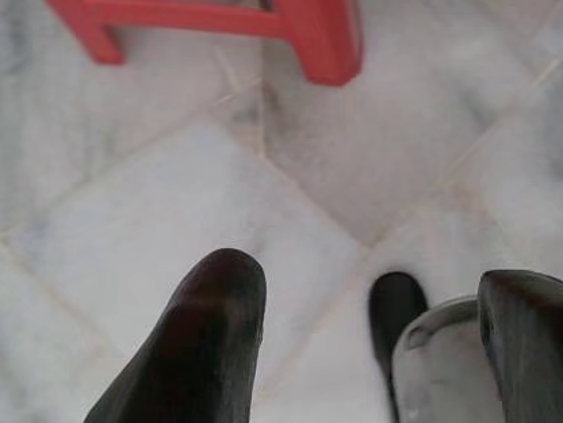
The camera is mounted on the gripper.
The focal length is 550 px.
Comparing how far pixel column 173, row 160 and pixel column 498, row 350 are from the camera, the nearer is pixel column 498, row 350.
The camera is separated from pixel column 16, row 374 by 68.7 cm.
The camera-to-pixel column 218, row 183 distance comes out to 67.2 cm.
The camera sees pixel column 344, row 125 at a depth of 65.7 cm.
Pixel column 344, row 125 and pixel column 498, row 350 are 58.0 cm apart.
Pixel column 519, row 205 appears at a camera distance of 61.6 cm.
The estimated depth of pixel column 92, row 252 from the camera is 68.7 cm.
